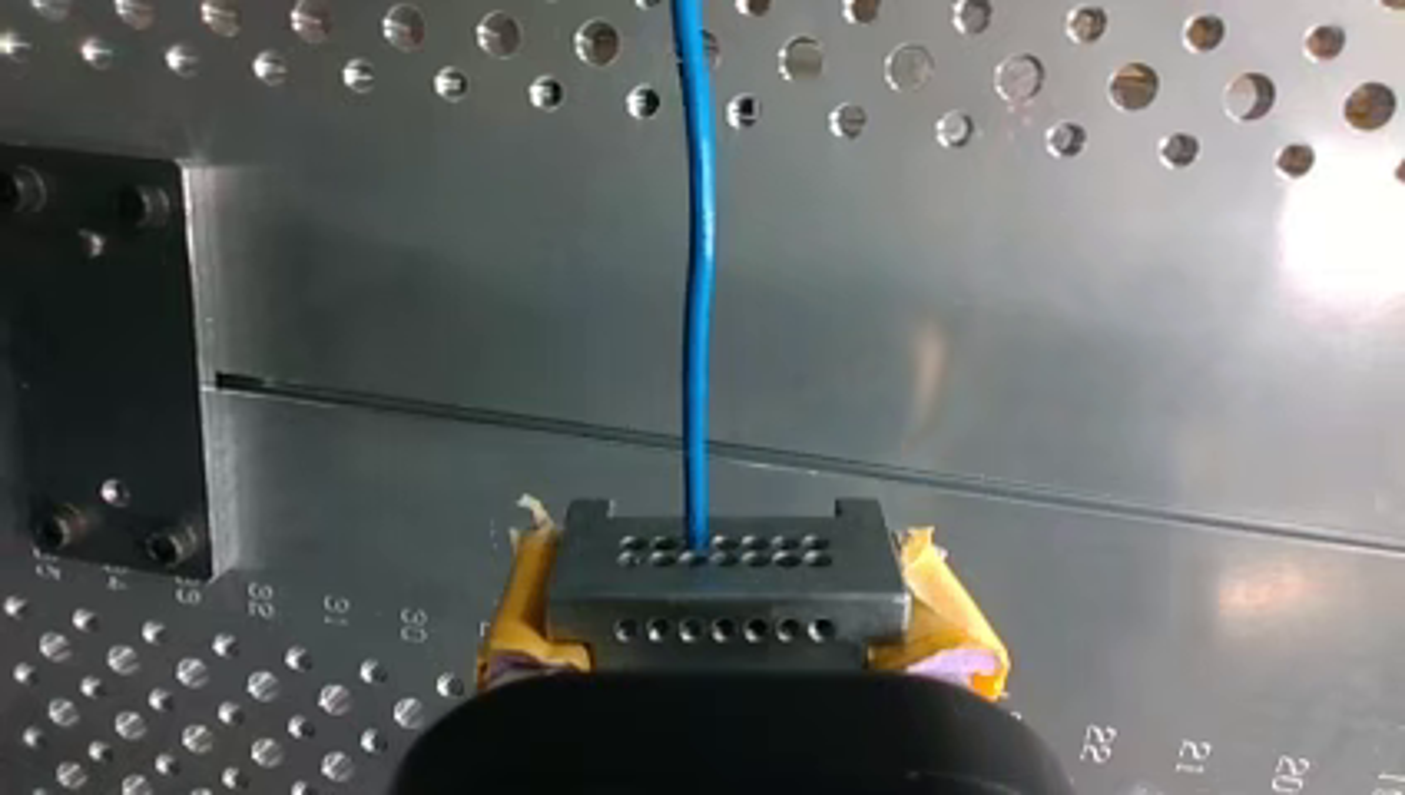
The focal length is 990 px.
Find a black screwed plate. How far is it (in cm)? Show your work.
Pixel: (101, 349)
Endpoints: (84, 154), (115, 564)
Span in the image = sqrt((115 - 84)^2 + (564 - 154)^2) = 411 px
Real span: about 9.7 cm
Depth = focal length * real span / span in the image = 990 * 9.7 / 411 = 23.4 cm
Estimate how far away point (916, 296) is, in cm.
19.8
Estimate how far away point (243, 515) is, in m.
0.241
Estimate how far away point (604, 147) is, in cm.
20.0
